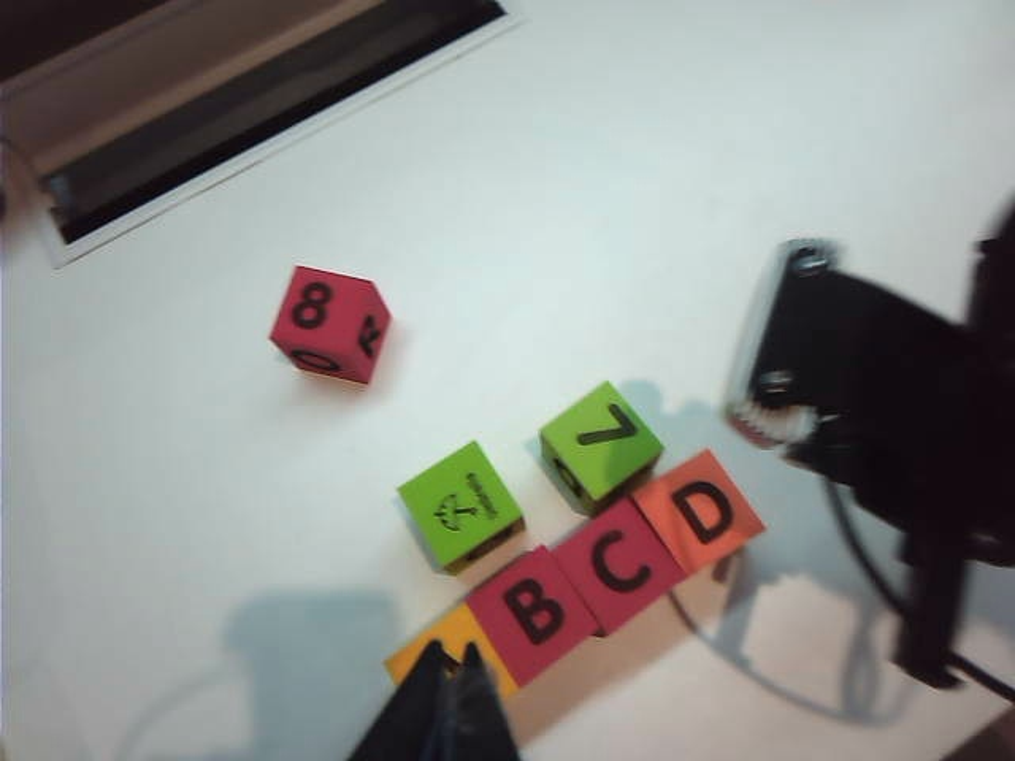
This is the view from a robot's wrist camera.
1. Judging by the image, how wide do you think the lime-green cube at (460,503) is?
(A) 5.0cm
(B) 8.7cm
(A) 5.0cm
